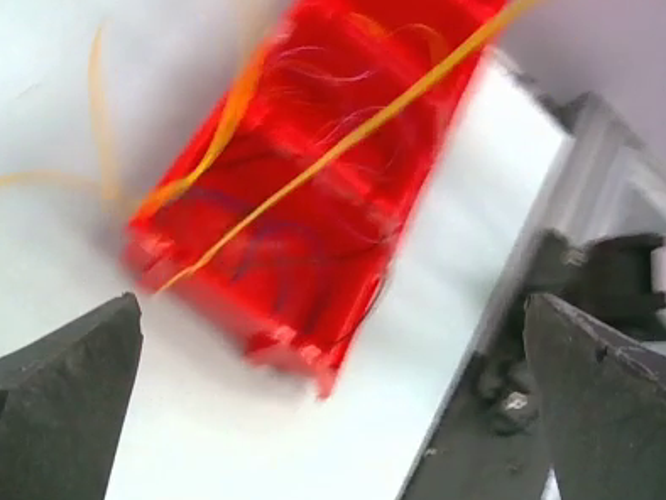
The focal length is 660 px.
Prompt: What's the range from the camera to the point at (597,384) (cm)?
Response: Somewhere near 10.9 cm.

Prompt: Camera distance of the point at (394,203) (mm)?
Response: About 519 mm.

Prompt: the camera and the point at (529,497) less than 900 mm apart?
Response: Yes

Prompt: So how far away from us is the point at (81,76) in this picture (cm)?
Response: Maybe 47.1 cm.

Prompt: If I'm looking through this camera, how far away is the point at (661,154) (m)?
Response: 0.787 m, roughly.

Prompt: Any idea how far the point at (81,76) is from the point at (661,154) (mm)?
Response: 658 mm or so.

